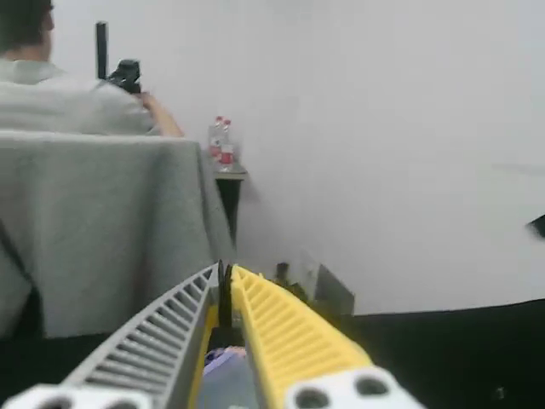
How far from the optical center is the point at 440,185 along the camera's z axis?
105.6 cm

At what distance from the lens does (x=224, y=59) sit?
1973 millimetres

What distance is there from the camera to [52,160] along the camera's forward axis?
0.545 m

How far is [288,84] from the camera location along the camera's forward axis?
2039 millimetres

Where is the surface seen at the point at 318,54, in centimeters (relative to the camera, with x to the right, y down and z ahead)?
(24.3, -63.7, 171.1)

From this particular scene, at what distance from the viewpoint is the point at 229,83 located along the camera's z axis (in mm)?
1998

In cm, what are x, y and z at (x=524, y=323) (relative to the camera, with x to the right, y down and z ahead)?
(31.5, 15.0, 46.7)

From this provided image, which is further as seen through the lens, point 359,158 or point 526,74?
point 359,158

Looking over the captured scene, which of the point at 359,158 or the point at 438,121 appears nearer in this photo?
the point at 438,121

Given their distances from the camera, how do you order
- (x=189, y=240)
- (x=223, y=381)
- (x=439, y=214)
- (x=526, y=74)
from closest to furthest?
(x=223, y=381), (x=189, y=240), (x=526, y=74), (x=439, y=214)

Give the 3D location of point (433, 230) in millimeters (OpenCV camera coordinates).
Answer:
(475, 88, 1084)

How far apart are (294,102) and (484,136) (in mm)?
1214

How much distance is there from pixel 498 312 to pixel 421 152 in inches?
28.79

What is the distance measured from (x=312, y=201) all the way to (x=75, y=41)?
1.348 m

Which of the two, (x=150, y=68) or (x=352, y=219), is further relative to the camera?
(x=150, y=68)

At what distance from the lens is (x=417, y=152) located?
1.140 meters

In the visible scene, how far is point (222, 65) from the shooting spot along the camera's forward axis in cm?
197.7

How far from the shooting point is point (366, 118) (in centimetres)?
137.4

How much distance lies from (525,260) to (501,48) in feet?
1.562

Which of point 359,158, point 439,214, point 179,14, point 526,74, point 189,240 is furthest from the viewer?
point 179,14

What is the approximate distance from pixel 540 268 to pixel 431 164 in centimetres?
38.7

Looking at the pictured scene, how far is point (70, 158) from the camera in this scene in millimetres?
554

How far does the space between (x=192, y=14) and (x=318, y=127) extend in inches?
33.92
